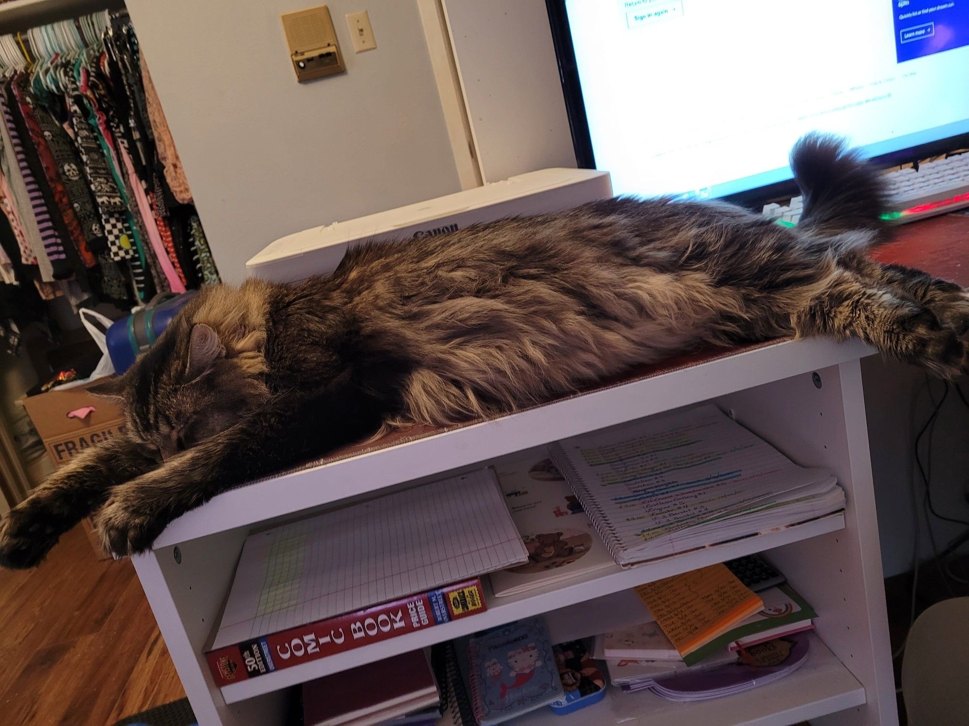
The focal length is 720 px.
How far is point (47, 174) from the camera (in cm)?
136.2
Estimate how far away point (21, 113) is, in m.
1.326
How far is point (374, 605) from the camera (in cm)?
57.3
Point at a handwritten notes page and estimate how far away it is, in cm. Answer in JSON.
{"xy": [370, 554], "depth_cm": 65.2}
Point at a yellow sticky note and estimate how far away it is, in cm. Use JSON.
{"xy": [698, 605], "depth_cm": 69.2}
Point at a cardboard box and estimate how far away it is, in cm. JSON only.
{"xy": [73, 430], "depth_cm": 139.3}
